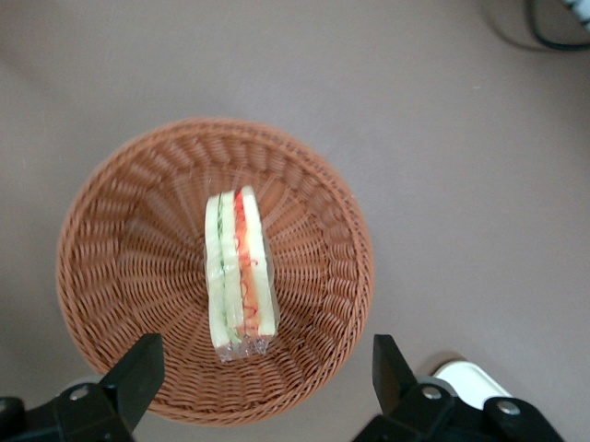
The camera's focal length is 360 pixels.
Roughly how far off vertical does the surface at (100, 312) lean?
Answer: 31 degrees.
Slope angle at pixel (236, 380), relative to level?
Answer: 56 degrees.
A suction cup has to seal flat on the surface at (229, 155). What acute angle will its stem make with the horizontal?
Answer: 33 degrees.
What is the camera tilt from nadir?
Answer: 5 degrees.
